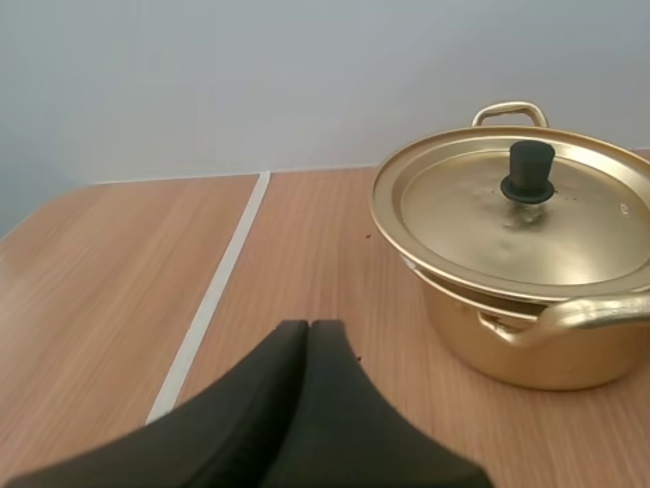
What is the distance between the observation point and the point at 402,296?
33.0cm

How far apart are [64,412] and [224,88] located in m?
0.284

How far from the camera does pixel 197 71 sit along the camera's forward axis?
0.450 m

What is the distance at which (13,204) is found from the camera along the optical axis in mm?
566

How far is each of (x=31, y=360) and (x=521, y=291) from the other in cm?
29.1

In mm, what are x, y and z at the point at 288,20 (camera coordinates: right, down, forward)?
(-29, -180, 413)

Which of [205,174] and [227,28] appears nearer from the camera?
[227,28]

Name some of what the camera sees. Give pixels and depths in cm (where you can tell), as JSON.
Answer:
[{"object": "lid", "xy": [588, 216], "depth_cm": 24.5}, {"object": "pot", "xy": [561, 340]}]

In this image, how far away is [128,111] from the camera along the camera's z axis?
48.1 centimetres

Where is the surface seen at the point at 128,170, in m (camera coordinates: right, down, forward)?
(-0.192, -0.073, 0.522)

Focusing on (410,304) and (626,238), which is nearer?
(626,238)

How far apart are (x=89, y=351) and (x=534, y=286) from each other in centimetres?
26.5

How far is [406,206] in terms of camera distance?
27.9 centimetres

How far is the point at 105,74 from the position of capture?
18.13 inches

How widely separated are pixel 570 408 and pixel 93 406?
249 mm

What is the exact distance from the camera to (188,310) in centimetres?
35.0

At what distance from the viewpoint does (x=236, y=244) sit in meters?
0.408

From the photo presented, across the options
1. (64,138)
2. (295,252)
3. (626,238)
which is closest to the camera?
(626,238)
